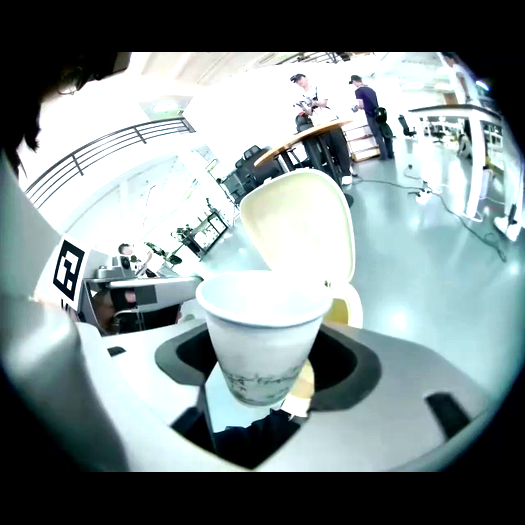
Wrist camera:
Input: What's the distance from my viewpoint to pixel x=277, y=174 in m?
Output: 1.90 m
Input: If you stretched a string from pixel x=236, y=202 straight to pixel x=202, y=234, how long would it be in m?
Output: 1.12 m
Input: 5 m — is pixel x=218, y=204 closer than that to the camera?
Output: yes
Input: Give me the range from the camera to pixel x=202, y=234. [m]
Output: 2.78 m
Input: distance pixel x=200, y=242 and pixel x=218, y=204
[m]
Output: 1.12 m
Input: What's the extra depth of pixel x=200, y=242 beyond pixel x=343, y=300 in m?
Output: 2.49 m
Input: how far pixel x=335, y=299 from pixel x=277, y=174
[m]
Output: 2.30 m
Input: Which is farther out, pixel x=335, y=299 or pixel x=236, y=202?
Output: pixel x=236, y=202
